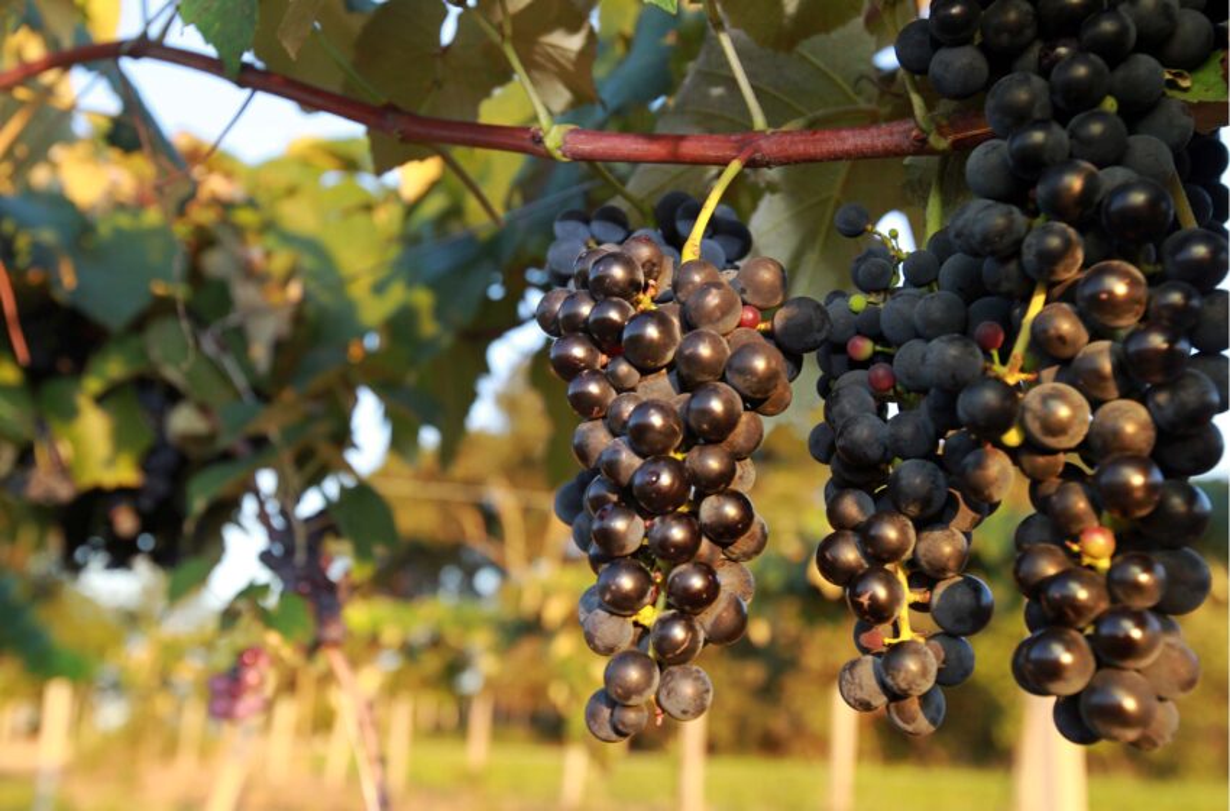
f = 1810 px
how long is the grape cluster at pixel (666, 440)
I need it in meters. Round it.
0.13 m
